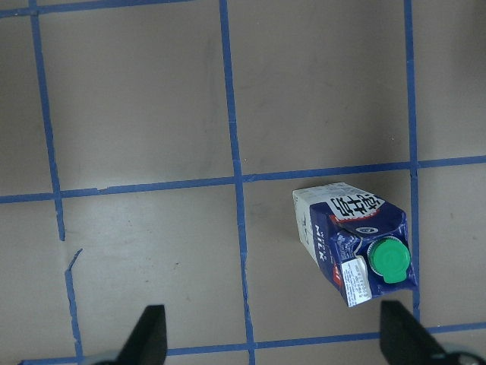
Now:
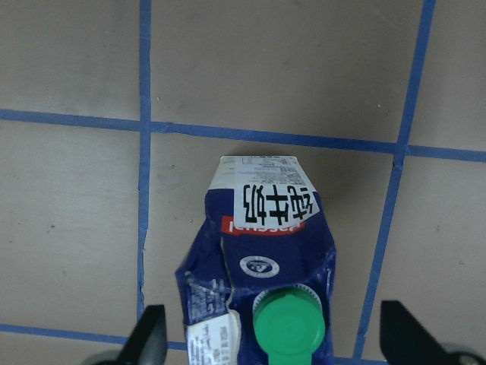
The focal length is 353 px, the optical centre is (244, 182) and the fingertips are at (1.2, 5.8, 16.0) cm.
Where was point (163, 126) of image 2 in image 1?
[250, 177]
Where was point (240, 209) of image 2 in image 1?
[336, 210]
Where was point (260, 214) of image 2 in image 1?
[349, 211]
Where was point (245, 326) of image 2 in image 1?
[367, 263]
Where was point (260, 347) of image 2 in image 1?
[377, 273]
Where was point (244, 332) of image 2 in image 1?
[367, 266]
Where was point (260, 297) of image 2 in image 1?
[371, 246]
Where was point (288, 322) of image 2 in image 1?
[390, 254]
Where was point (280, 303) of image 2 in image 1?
[384, 244]
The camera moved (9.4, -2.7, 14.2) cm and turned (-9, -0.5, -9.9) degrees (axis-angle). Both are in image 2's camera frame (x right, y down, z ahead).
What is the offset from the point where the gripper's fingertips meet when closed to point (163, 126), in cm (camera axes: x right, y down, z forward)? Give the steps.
Same point in image 1: (250, 177)
Lens distortion: small
Without the rotation = (250, 177) rotated by (9, 0.5, 9.9) degrees = (259, 123)
Parallax in x = 259 - 163 = 96 px
Pixels from centre = 259 - 244 = 15 px
Depth = (focal length × move right - pixels from centre × move ahead) / parallax = (353 × 9.4 - 15 × 14.2) / 96 = (3318.2 - 213) / 96 = 3105.2 / 96 = 32.3 cm
Right of the camera = (x - centre x) × depth / focal length = (163 - 244) × 32.3 / 353 = -7.4 cm
Down from the camera = (y - centre y) × depth / focal length = (126 - 182) × 32.3 / 353 = -5.1 cm
From the fingertips = (right, down, depth) - fingertips = (-7.4, -5.1, 32.3) - (1.2, 5.8, 16.0) = (-8.6, -10.9, 16.3) cm
Would the fingertips close on that exact spot? no
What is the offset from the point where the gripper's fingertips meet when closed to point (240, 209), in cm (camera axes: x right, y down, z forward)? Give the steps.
Same point in image 1: (336, 210)
Lens distortion: small
Without the rotation = (336, 210) rotated by (9, 0.5, 9.9) degrees = (338, 170)
Parallax in x = 338 - 240 = 98 px
Pixels from centre = 338 - 244 = 94 px
Depth = (focal length × move right - pixels from centre × move ahead) / parallax = (353 × 9.4 - 94 × 14.2) / 98 = (3318.2 - 1334.8) / 98 = 1983.4 / 98 = 20.2 cm
Right of the camera = (x - centre x) × depth / focal length = (240 - 244) × 20.2 / 353 = -0.2 cm
Down from the camera = (y - centre y) × depth / focal length = (209 - 182) × 20.2 / 353 = 1.5 cm
From the fingertips = (right, down, depth) - fingertips = (-0.2, 1.5, 20.2) - (1.2, 5.8, 16.0) = (-1.4, -4.3, 4.2) cm
Would the fingertips close on that exact spot? no
